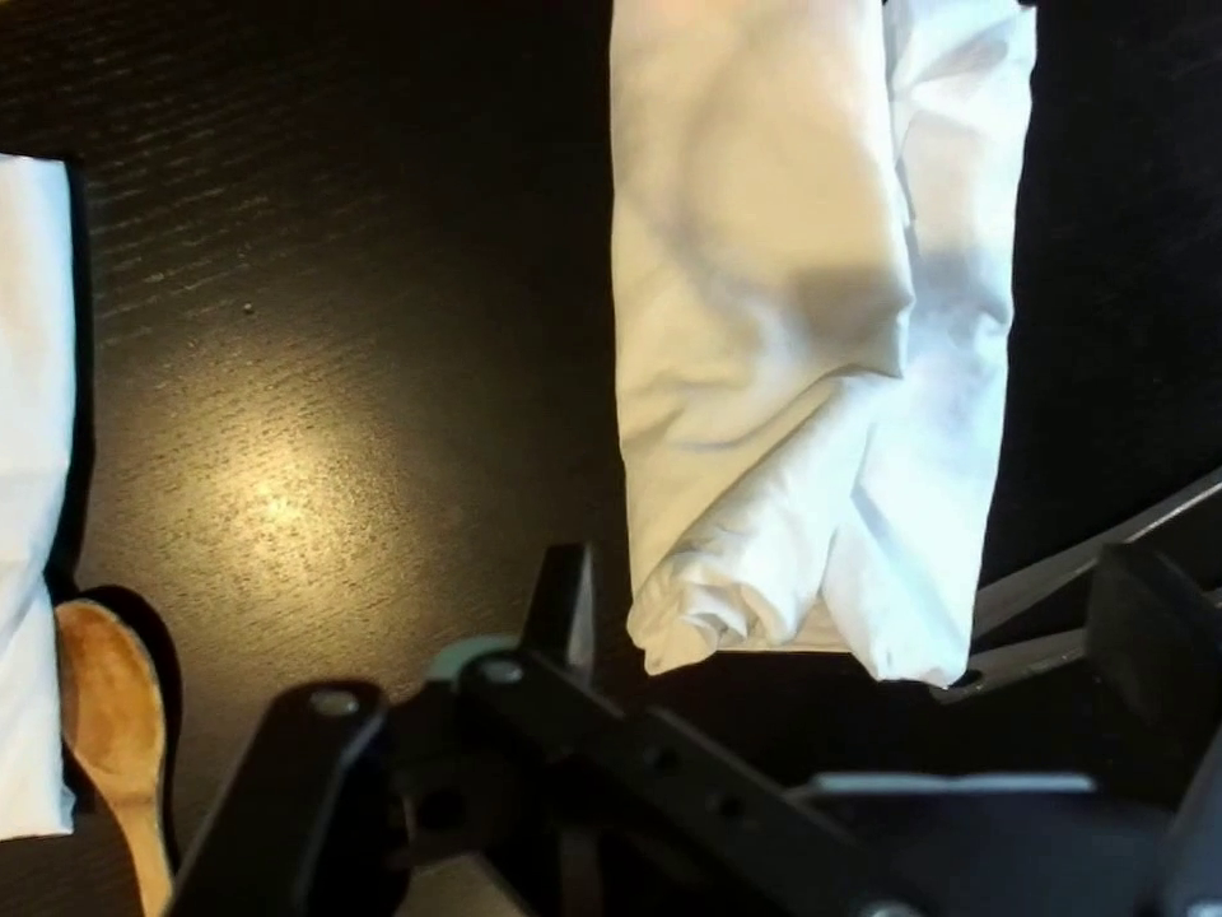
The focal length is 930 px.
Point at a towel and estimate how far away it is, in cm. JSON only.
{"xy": [820, 116], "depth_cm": 36.0}
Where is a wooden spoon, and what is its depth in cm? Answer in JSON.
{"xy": [112, 715], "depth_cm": 38.7}
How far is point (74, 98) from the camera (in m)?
0.35
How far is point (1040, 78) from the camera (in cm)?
38.0
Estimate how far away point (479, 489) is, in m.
0.39
